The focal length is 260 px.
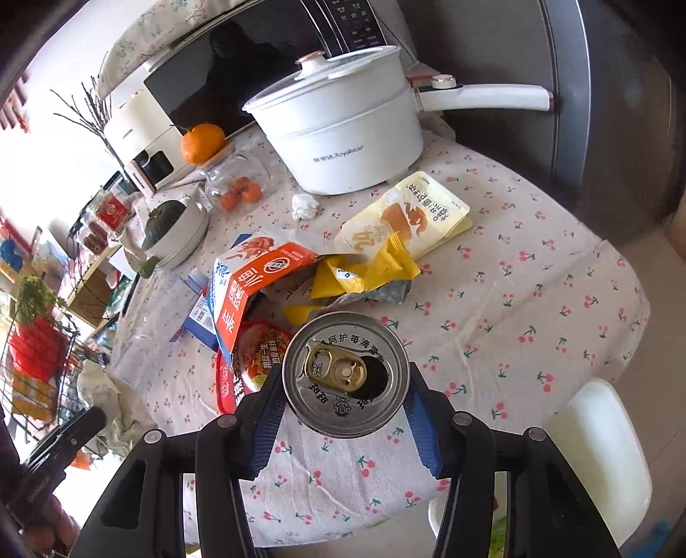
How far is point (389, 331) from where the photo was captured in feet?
0.333

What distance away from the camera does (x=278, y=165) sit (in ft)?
1.658

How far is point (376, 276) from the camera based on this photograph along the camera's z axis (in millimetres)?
204

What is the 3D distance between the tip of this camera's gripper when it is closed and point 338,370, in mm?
37

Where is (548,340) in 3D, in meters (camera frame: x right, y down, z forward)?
(0.165, 0.031, 0.166)

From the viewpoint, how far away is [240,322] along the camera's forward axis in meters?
0.204

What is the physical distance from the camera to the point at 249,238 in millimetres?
284

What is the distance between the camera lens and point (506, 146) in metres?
0.409

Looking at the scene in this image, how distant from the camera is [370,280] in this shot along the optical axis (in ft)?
0.660

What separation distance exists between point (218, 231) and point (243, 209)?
0.063m

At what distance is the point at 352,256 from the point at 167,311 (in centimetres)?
27.6

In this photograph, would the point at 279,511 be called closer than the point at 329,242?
Yes

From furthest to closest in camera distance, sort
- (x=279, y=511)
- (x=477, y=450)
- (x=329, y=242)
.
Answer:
1. (x=329, y=242)
2. (x=279, y=511)
3. (x=477, y=450)

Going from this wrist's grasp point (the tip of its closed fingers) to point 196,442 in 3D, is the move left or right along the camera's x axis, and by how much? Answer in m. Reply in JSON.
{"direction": "left", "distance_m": 0.046}

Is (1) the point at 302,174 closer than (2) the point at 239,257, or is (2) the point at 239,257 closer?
(2) the point at 239,257

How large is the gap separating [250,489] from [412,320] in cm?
21.8

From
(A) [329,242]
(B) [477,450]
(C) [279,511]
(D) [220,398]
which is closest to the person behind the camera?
(B) [477,450]

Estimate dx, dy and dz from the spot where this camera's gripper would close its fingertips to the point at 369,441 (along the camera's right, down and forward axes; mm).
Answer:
(18, 73, 57)

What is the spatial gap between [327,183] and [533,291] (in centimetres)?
28.1

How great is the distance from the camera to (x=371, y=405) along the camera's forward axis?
0.092 m

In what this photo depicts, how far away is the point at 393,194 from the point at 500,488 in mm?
305

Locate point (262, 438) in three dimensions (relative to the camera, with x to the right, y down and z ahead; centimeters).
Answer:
(-2.7, 4.5, 7.7)

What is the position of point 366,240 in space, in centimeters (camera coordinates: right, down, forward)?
(2.4, -6.8, 28.5)

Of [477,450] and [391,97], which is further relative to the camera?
[391,97]

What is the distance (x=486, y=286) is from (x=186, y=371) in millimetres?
365

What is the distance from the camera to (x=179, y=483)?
5.6 centimetres

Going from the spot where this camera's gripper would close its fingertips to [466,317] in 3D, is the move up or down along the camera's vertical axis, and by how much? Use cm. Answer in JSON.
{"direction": "up", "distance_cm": 2.3}
